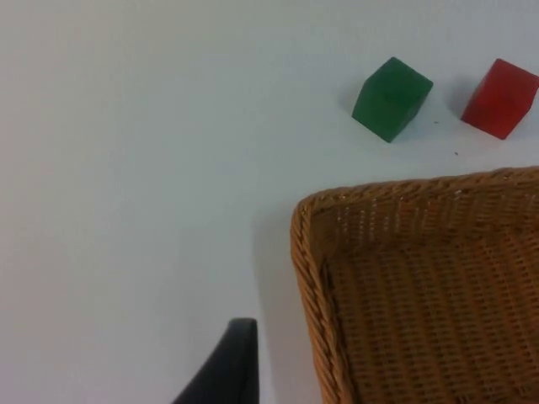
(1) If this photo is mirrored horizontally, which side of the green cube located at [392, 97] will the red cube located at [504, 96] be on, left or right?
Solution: Left.
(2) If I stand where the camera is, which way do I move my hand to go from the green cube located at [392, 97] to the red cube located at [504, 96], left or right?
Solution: Right.
